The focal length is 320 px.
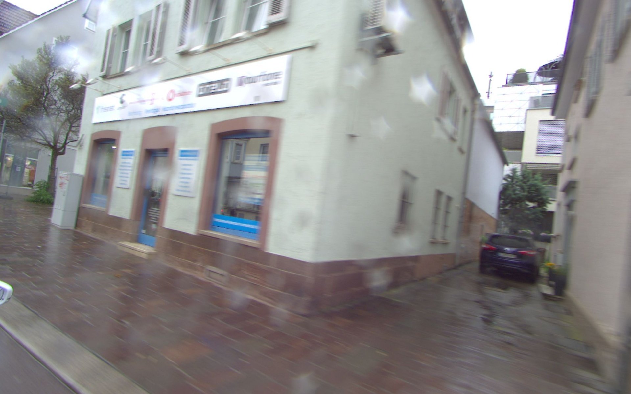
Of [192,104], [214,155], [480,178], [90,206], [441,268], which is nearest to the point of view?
[214,155]

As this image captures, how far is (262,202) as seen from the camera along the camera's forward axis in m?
5.65

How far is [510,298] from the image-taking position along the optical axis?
7.78m

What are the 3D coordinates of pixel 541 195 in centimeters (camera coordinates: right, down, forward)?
(1361, -62, 1964)

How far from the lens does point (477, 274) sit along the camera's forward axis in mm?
11114

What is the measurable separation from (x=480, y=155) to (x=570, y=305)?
823 cm

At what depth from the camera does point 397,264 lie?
6966 mm

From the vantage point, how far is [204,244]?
5.78 metres

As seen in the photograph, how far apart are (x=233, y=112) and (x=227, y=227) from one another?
1935 millimetres

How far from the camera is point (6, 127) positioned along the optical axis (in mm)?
13921

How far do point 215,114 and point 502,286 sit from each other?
8978 mm

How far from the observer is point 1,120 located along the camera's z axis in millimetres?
13270

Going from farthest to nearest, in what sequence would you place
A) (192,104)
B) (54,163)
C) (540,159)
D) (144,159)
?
1. (540,159)
2. (54,163)
3. (144,159)
4. (192,104)

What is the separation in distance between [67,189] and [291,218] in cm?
756

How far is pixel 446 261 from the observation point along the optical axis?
422 inches

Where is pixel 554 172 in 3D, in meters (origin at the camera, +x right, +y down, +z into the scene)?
(17.29, -2.33, 23.64)

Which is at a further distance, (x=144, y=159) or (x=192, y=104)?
(x=144, y=159)

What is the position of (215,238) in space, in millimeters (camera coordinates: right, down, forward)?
(-1762, 541, 5621)

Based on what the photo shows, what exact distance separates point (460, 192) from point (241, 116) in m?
8.75

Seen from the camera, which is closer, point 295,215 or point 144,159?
point 295,215

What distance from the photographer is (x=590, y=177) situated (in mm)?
6698

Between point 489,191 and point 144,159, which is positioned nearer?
point 144,159

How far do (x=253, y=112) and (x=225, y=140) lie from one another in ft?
3.26
